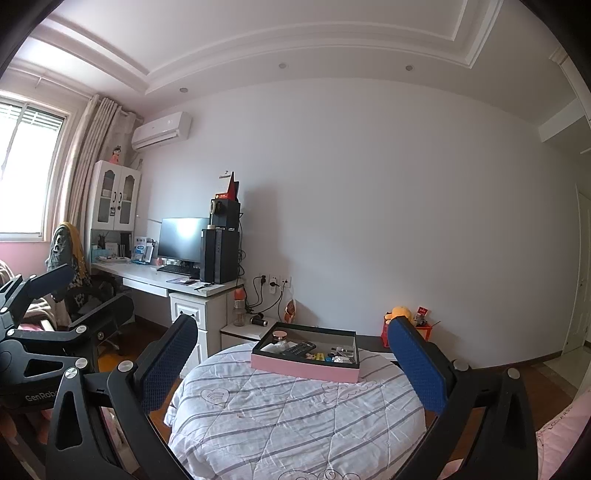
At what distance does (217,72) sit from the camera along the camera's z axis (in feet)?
5.011

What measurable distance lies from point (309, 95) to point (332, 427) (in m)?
2.159

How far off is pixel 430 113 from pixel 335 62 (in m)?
0.913

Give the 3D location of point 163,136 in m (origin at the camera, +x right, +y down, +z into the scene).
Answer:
(-1.314, -1.204, 1.868)

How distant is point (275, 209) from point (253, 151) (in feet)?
1.844

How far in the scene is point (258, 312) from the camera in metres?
1.694

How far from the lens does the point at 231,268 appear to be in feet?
5.229

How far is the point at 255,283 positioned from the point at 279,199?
0.669 meters

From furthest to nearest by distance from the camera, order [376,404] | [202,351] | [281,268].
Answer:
1. [281,268]
2. [202,351]
3. [376,404]

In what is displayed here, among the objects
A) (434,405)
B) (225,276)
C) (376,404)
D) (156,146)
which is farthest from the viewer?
(156,146)

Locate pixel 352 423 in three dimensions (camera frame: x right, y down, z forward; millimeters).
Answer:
(118, 326, 335)

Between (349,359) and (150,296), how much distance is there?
7.286 ft

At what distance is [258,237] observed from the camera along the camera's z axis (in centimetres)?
173.2

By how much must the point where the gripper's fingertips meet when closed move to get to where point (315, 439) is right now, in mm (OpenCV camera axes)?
(41, 285, 165)

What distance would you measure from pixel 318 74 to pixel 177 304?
2177mm

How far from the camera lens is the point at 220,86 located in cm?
175.1

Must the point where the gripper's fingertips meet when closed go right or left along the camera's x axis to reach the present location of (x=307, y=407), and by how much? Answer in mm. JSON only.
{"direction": "right", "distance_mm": 33}

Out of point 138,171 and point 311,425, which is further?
point 138,171

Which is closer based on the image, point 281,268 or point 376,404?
point 376,404

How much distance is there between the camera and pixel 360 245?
1.564 metres

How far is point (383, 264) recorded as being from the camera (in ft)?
5.002

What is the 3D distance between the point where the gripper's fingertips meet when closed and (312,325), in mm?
1597

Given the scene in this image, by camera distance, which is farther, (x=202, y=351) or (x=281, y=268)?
(x=281, y=268)

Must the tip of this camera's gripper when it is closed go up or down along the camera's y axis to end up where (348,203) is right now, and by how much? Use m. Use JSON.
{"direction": "up", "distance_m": 0.393}

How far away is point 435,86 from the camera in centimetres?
133.7

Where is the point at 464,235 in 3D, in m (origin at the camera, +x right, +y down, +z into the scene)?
(1.334, -0.133, 1.376)

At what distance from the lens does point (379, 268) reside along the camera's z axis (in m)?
1.531
